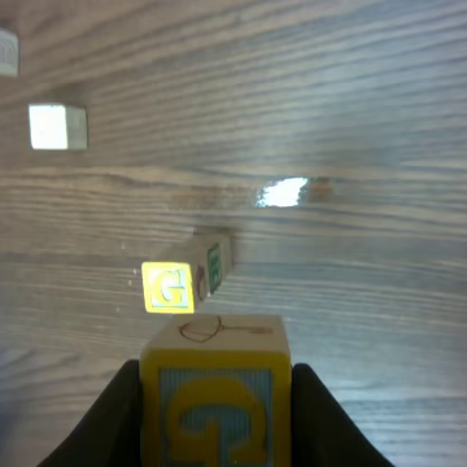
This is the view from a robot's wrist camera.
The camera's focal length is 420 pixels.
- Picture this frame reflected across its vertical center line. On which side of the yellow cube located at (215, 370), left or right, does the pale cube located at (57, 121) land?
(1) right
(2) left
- (1)
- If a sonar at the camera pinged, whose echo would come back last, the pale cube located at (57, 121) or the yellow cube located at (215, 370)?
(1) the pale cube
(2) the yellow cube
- (1)
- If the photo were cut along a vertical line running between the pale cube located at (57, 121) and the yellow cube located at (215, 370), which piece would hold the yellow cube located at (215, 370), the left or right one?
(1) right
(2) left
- (1)
